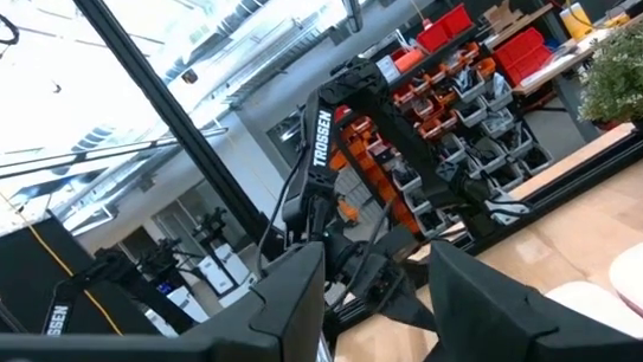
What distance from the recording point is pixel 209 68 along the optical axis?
4.514 metres

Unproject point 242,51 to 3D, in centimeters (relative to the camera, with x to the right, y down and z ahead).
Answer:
(-92.5, -151.8, 456.6)

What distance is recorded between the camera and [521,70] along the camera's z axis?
220.7cm

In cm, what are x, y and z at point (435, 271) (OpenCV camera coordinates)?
(2.9, 2.3, 9.7)

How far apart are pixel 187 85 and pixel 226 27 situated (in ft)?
2.690

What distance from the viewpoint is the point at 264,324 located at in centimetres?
6.1

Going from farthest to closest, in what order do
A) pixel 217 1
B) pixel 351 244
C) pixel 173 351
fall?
1. pixel 217 1
2. pixel 351 244
3. pixel 173 351

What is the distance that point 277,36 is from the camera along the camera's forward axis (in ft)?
15.294

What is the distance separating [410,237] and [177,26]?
4328 mm

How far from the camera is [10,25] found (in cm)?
305.9

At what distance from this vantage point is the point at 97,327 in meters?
2.188

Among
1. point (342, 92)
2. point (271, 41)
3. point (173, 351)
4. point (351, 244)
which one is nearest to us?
point (173, 351)

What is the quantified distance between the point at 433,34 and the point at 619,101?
173.1 centimetres

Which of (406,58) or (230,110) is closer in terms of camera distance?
(406,58)

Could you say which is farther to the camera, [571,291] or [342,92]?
[342,92]

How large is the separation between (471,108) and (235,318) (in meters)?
2.309

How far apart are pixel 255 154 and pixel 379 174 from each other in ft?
8.854

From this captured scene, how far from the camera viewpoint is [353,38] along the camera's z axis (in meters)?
4.803

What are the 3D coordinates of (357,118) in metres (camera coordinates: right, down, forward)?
(0.230, -0.398, 2.468)

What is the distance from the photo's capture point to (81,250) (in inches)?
96.55

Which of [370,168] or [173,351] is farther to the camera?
[370,168]

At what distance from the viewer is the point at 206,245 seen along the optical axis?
437.6cm

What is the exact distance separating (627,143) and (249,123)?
15.359 feet
